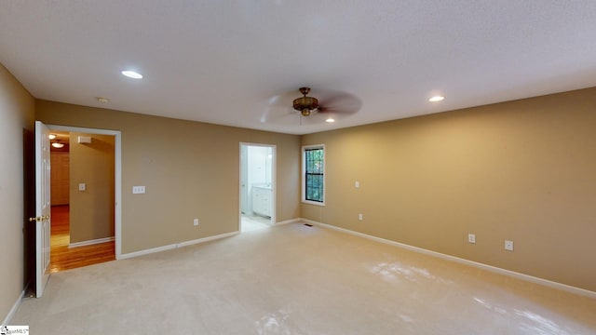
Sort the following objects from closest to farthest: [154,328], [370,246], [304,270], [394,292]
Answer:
[154,328], [394,292], [304,270], [370,246]

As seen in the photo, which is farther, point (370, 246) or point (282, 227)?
point (282, 227)

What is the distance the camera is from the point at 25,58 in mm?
1981

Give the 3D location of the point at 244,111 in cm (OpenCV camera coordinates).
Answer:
(-83, -87, 374)

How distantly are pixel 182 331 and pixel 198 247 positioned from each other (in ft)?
7.55

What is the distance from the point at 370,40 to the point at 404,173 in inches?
125

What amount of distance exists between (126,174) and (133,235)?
3.30ft

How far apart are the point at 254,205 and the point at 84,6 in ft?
20.0

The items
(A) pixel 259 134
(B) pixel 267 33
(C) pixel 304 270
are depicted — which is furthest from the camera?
(A) pixel 259 134

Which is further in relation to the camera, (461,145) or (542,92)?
(461,145)

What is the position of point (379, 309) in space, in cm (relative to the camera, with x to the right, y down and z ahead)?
(83, 145, 246)

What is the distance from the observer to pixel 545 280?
9.82ft

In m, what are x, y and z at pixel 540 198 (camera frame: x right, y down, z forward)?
(3.06, 0.39, 3.04)

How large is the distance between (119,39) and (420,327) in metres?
3.38

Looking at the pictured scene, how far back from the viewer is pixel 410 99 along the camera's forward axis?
3127 mm

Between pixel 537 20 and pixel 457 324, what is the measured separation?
248 centimetres

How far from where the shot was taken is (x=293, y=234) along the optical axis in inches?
205

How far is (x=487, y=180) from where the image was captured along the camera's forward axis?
3.44 metres

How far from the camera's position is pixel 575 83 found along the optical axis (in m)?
2.56

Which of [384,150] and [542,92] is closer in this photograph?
[542,92]

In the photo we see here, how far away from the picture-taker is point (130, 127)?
3895mm

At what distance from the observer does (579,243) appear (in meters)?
2.78

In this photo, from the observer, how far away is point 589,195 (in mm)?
2742
